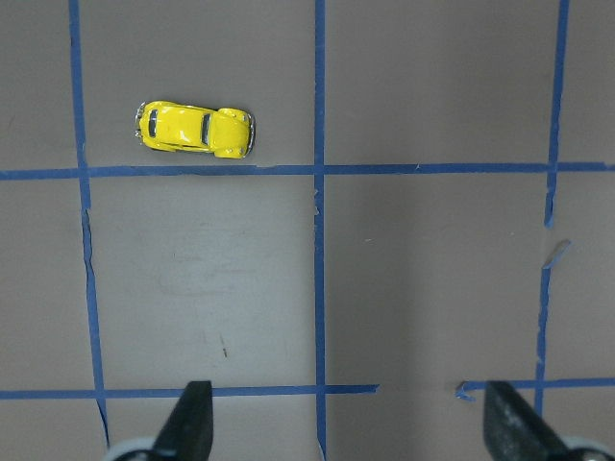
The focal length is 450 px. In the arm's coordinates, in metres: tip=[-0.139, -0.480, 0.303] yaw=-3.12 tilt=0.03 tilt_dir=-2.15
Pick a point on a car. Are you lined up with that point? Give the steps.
Car: pixel (169, 127)
Spot straight below the gripper: (318, 262)
Error right in the picture ≈ -0.137 m
Error up in the picture ≈ 0.136 m
Picture right, in the arm's axes = (cos(yaw), sin(yaw)) = (cos(-3.12), sin(-3.12)) = (-1.000, -0.022)
Picture up, in the arm's axes = (-sin(yaw), cos(yaw)) = (0.022, -1.000)
Move = error right * picture right + error up * picture up = -0.137 * (-1.000, -0.022) + 0.136 * (0.022, -1.000) = (0.140, -0.133) m
Goal = tip + move = (-0.139, -0.480) + (0.140, -0.133) = (0.001, -0.613) m
Length of the move = sqrt(0.140^2 + (-0.133)^2) = 0.193 m
Lined up (within 0.02 m)? 0.193 >= 0.02, so no
